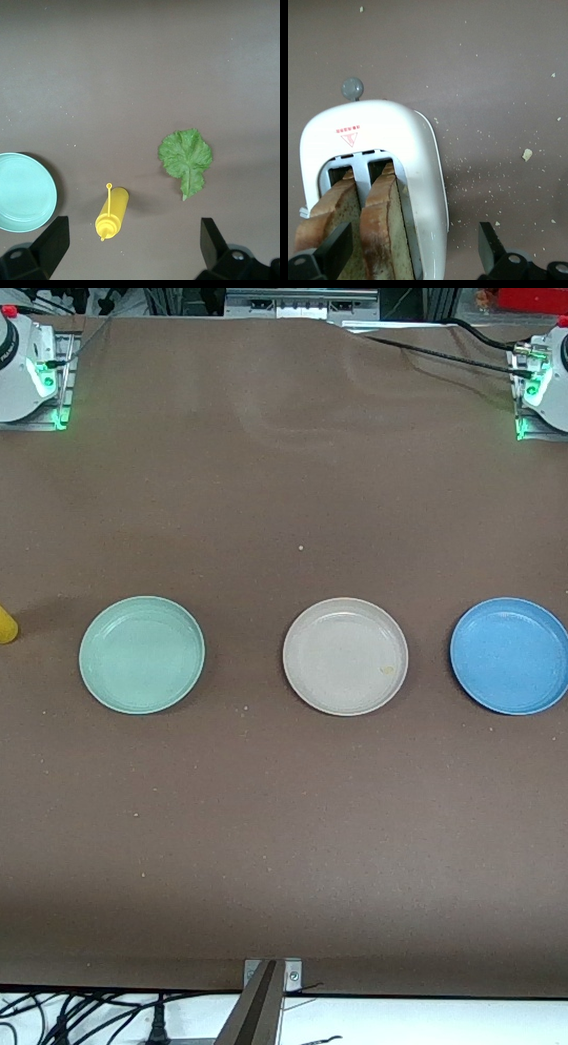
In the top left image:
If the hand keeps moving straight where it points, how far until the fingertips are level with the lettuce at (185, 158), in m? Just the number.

0.353

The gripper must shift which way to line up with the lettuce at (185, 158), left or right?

right

